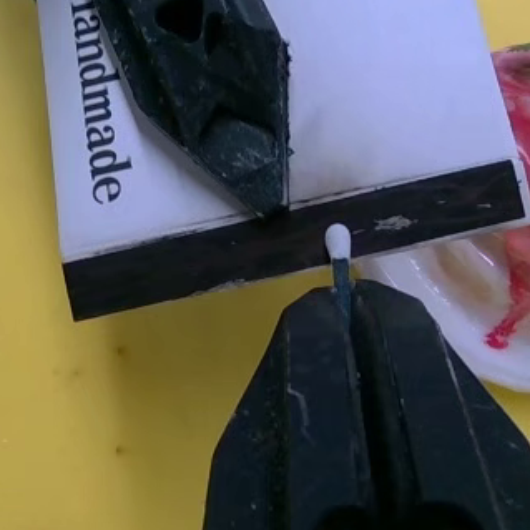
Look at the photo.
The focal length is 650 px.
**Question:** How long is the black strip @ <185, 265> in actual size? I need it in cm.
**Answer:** 8.2 centimetres.

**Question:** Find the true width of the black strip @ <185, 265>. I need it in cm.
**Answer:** 1.0 centimetres.

